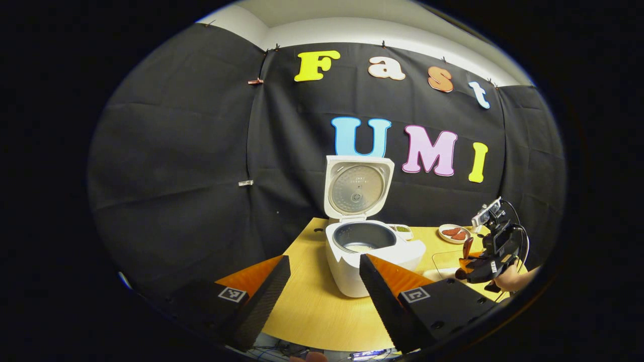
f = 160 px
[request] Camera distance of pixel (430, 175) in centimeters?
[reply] approx. 76.9cm
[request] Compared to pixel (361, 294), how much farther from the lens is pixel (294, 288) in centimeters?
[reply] approx. 5.0cm
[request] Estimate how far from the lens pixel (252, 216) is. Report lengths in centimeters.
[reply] approx. 95.5cm
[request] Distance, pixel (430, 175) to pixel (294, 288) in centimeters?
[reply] approx. 89.4cm
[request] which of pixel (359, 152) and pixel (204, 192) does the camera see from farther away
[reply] pixel (359, 152)
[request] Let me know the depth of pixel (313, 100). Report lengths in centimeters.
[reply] approx. 81.0cm
